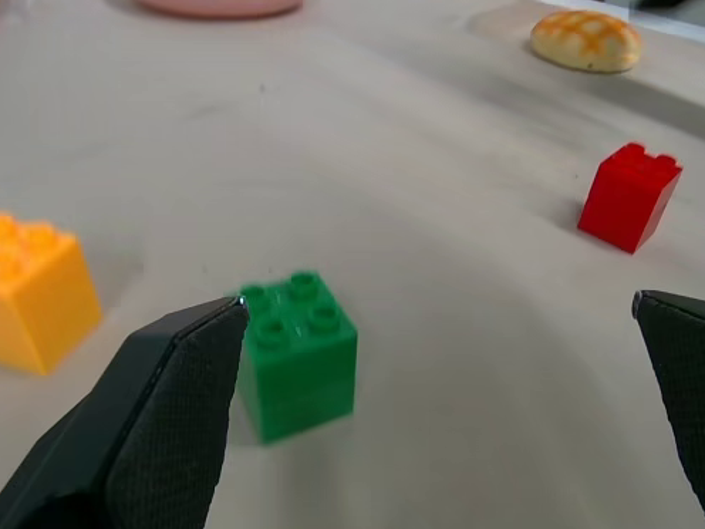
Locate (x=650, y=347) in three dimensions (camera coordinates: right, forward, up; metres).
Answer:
(0.054, 0.097, -0.015)

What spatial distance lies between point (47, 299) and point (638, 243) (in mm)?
244

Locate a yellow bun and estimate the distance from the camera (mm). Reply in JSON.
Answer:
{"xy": [587, 40], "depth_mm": 456}

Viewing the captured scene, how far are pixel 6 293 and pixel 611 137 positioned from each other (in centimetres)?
35.7

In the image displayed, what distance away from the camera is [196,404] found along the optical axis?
3.09 inches

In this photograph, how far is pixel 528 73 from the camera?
1.549ft

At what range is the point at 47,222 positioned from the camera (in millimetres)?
261

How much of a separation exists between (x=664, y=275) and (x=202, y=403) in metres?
0.24

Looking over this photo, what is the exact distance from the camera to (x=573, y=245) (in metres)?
0.27

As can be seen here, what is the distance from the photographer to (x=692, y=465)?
7.9cm

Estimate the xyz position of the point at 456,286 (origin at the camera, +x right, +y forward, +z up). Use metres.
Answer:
(0.045, 0.241, -0.010)

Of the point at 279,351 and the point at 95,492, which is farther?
the point at 279,351

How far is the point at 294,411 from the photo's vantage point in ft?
0.55

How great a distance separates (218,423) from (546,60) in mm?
507

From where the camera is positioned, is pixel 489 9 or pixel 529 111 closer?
pixel 529 111

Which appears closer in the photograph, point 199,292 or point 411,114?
point 199,292

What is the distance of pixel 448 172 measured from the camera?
322 mm

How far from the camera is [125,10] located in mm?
538
